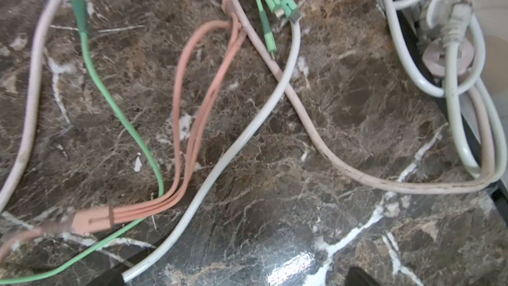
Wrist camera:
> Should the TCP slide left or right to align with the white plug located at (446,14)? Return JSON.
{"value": "right"}
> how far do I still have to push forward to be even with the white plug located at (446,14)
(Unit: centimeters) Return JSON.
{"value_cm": 15.9}
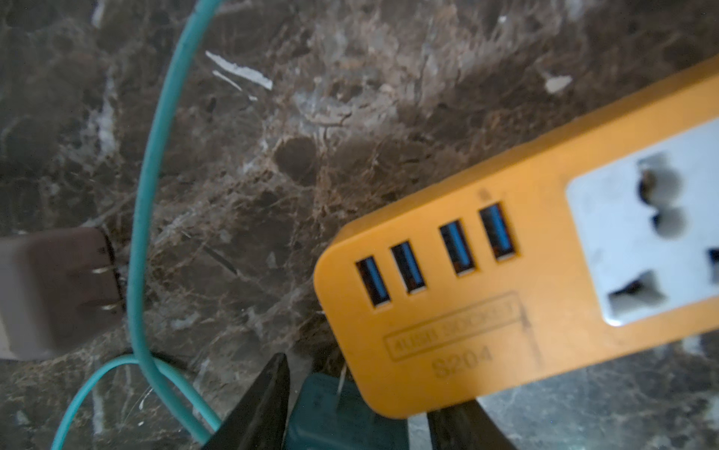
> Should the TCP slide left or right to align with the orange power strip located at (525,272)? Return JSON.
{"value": "right"}
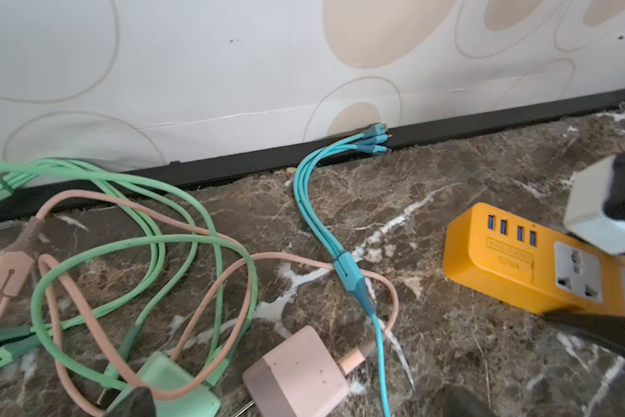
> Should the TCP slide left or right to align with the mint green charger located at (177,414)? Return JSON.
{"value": "left"}
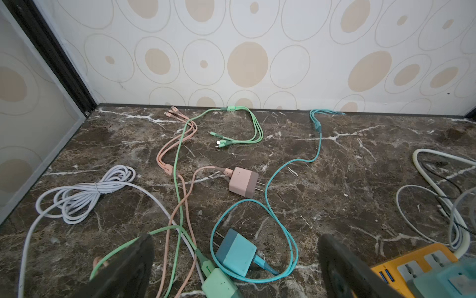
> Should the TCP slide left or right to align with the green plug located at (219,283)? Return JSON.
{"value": "left"}
